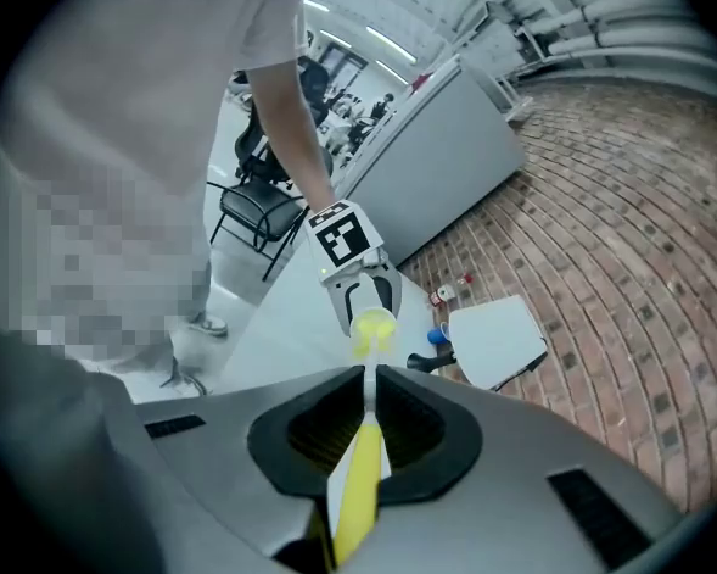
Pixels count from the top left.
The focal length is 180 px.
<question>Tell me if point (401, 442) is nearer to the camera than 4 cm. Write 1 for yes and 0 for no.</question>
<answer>0</answer>
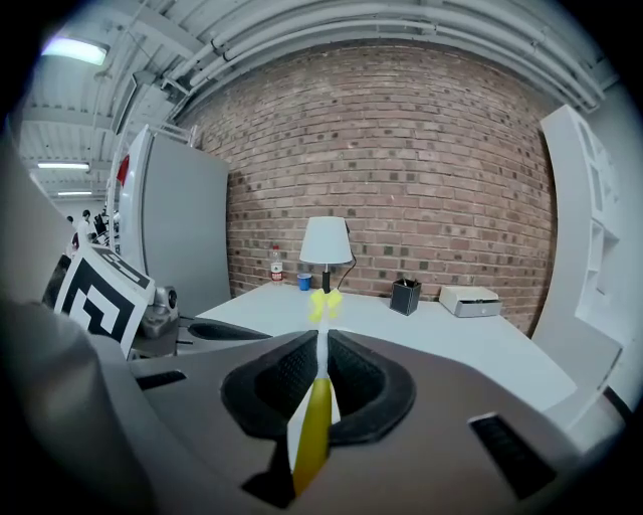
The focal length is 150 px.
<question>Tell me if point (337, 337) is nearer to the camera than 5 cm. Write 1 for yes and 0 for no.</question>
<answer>0</answer>
